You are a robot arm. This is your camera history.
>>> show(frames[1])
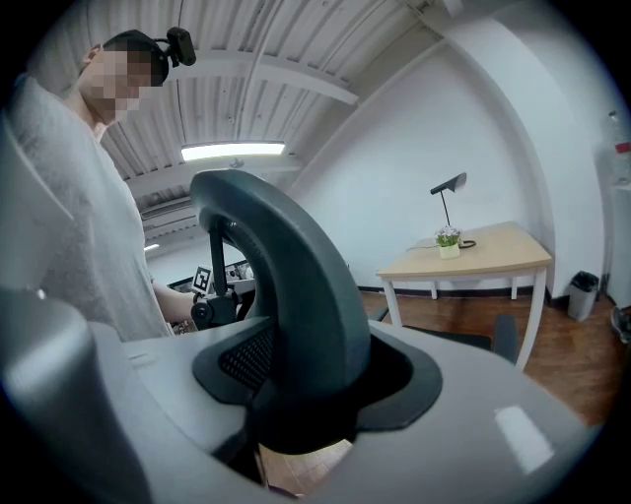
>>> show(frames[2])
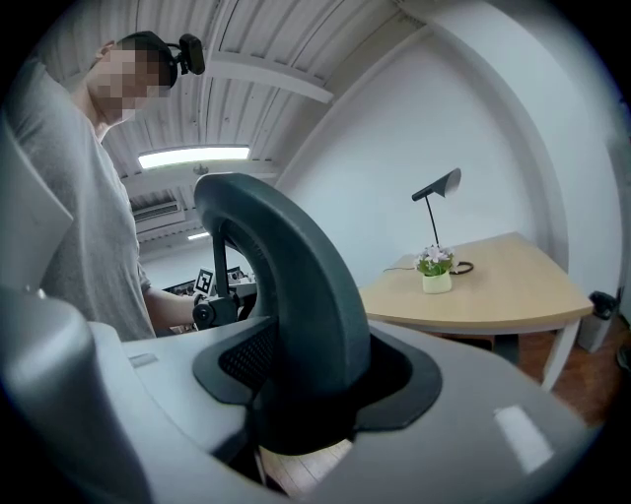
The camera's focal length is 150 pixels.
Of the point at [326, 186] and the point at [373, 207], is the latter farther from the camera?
no

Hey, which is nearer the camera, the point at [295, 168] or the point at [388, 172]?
point at [388, 172]

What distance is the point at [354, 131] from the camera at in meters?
1.4

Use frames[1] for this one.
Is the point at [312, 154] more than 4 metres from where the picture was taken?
no

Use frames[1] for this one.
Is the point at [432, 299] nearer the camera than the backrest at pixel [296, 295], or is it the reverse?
backrest at pixel [296, 295]

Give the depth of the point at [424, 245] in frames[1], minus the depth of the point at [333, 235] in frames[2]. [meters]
-0.8

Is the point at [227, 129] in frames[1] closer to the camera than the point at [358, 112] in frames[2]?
no

